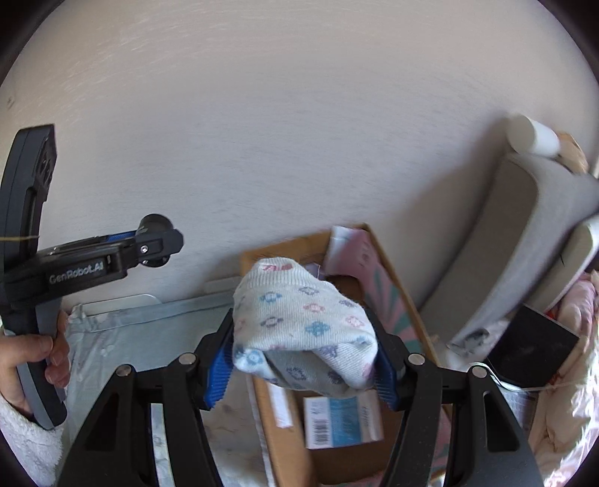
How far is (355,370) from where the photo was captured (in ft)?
0.24

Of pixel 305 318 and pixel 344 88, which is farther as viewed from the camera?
pixel 344 88

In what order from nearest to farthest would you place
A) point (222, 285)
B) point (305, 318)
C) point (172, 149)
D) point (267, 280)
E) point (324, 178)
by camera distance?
point (305, 318) → point (267, 280) → point (172, 149) → point (324, 178) → point (222, 285)

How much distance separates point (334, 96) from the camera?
16.8 centimetres

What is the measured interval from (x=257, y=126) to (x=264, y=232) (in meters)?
0.13

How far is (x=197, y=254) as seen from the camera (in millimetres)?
283

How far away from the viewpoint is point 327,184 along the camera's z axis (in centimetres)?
23.9

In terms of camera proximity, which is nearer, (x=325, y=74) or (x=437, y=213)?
(x=325, y=74)

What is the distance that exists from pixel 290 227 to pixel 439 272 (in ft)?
1.10

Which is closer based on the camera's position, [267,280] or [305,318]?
[305,318]

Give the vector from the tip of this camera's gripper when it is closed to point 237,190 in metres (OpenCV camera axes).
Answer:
(-0.065, -0.102, 0.097)

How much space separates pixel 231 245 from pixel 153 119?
0.585 ft

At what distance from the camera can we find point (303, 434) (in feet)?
0.62

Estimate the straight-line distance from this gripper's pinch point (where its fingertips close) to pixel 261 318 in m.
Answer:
0.05

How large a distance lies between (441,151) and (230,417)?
42.1 centimetres

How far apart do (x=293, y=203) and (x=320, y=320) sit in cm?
19.2

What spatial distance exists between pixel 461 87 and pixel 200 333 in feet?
1.56

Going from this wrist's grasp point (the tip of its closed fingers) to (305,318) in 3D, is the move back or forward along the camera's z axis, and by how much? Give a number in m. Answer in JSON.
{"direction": "back", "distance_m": 0.052}

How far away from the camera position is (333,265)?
31.0 cm

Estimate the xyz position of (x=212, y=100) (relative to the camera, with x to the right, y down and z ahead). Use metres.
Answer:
(-0.073, -0.129, 0.153)

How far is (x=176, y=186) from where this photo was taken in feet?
0.68

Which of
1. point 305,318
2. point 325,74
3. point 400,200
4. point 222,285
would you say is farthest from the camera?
point 222,285

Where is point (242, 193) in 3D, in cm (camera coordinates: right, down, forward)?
(-6.0, -6.3, 23.0)

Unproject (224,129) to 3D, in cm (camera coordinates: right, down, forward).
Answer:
(-6.7, -11.0, 17.6)

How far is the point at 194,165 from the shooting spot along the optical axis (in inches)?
7.65

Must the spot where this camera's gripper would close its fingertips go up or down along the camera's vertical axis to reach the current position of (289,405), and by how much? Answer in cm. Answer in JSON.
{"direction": "down", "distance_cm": 12.5}

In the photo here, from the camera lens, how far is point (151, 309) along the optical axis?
33.0 centimetres
